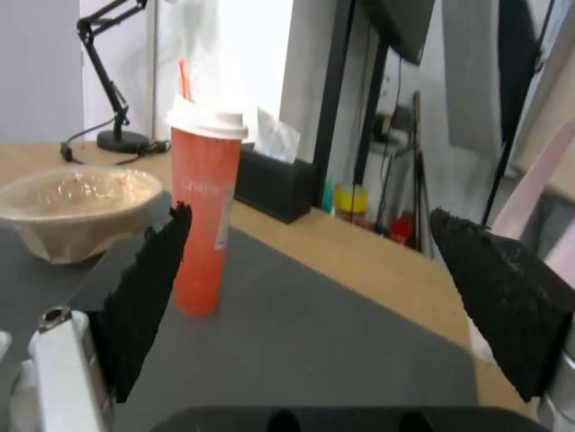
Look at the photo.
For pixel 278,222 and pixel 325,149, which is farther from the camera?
pixel 325,149
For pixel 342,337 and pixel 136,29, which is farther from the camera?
pixel 136,29
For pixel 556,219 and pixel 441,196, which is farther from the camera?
pixel 441,196
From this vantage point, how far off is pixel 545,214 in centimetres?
around 81.0 cm
